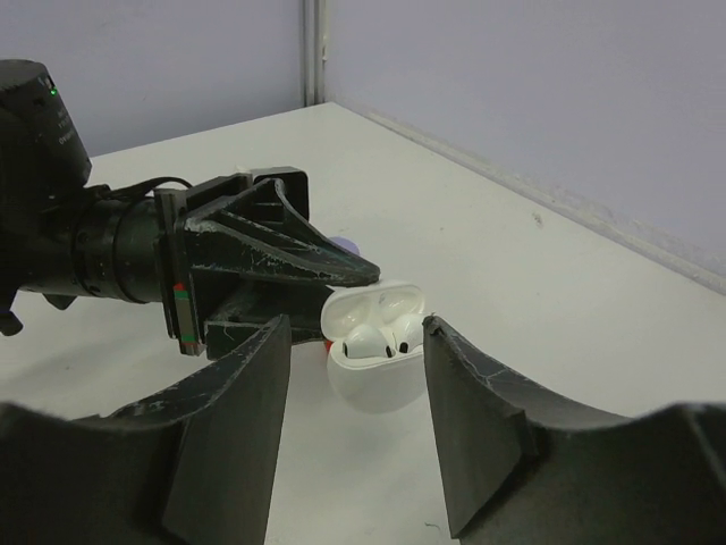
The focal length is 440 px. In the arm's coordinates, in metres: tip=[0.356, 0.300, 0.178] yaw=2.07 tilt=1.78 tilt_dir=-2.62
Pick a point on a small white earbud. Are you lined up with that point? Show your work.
Small white earbud: pixel (366, 341)
Spot straight below the gripper: (352, 366)
Gap right in the picture ≈ 0.006 m
Gap up in the picture ≈ 0.008 m
Picture right, in the arm's axes = (cos(yaw), sin(yaw)) = (cos(2.07), sin(2.07)) = (-0.479, 0.878)
Picture up, in the arm's axes = (-sin(yaw), cos(yaw)) = (-0.878, -0.479)
Move = gap right × picture right + gap up × picture up = 0.006 × (-0.479, 0.878) + 0.008 × (-0.878, -0.479) = (-0.010, 0.001) m
Goal = tip + move = (0.356, 0.300) + (-0.010, 0.001) = (0.346, 0.301) m
Length of the move = √((-0.010)² + 0.001²) = 0.010 m
Lined up (within 0.02 m)? 0.010 < 0.02, so yes
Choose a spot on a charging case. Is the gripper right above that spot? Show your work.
Charging case: pixel (374, 385)
Spot straight below the gripper: (352, 366)
Gap right in the picture ≈ 0.009 m
Gap up in the picture ≈ -0.002 m
Picture right, in the arm's axes = (cos(yaw), sin(yaw)) = (cos(2.07), sin(2.07)) = (-0.479, 0.878)
Picture up, in the arm's axes = (-sin(yaw), cos(yaw)) = (-0.878, -0.479)
Move = gap right × picture right + gap up × picture up = 0.009 × (-0.479, 0.878) + (-0.002) × (-0.878, -0.479) = (-0.003, 0.009) m
Goal = tip + move = (0.356, 0.300) + (-0.003, 0.009) = (0.353, 0.309) m
Length of the move = √((-0.003)² + 0.009²) = 0.009 m
Lined up (within 0.02 m)? 0.009 < 0.02, so yes
